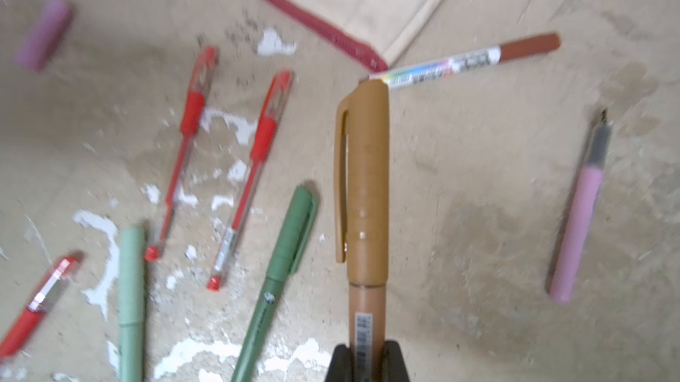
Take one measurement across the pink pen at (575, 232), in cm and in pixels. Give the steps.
True size ≈ 11.8 cm
Opposite edges: (557, 301), (606, 117)
Apparent size = √((606 - 557)² + (301 - 117)²) = 190 px
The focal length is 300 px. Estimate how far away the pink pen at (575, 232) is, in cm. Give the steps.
Distance from the camera = focal length × true size / apparent size = 300 × 11.8 / 190 = 18.6 cm
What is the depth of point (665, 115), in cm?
19.6
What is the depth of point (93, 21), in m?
0.240
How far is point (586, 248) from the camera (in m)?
0.182
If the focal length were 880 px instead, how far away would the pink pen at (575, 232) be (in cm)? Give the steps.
Distance from the camera = focal length × true size / apparent size = 880 × 11.8 / 190 = 54.7 cm
